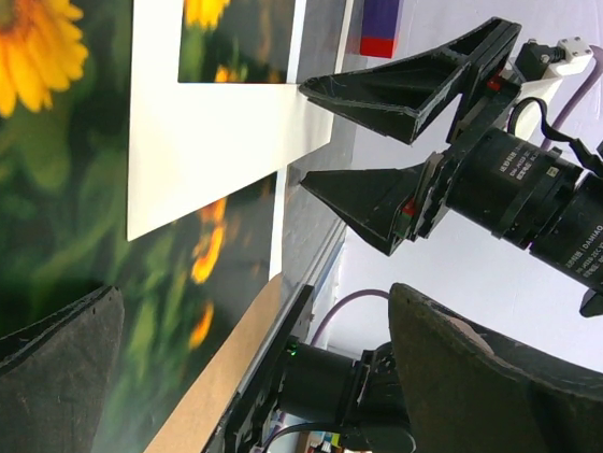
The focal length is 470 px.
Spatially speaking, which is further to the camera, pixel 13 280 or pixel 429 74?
pixel 429 74

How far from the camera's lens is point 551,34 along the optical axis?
0.511 meters

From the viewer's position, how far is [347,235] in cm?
69.7

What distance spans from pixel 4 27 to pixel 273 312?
30.4 centimetres

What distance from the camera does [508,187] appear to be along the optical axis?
27.7 centimetres

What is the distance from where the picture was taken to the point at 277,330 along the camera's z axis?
0.399 meters

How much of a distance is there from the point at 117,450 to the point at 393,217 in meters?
0.228

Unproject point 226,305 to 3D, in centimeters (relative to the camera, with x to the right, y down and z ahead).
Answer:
(-4.2, 4.4, 25.4)

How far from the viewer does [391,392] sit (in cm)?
35.5

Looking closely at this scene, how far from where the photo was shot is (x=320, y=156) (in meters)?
0.411

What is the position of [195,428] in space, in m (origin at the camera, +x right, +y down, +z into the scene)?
(-0.060, 0.114, 0.254)

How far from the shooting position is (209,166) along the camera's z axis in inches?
7.67

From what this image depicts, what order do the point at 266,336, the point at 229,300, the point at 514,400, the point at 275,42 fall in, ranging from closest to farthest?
the point at 514,400, the point at 275,42, the point at 229,300, the point at 266,336

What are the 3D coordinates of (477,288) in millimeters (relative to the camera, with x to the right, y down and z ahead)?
(243, 88, 670)

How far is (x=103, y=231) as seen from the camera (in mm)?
135

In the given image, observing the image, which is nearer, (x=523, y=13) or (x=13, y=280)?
(x=13, y=280)

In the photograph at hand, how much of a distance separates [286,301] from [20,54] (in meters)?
0.337

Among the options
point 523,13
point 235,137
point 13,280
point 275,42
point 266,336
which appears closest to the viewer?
point 13,280

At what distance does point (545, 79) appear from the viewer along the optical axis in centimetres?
32.2

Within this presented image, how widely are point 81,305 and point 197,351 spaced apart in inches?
4.73

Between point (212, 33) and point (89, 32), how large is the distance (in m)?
0.068

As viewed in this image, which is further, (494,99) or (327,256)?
(327,256)

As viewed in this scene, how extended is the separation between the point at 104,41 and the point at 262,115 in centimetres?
13.0
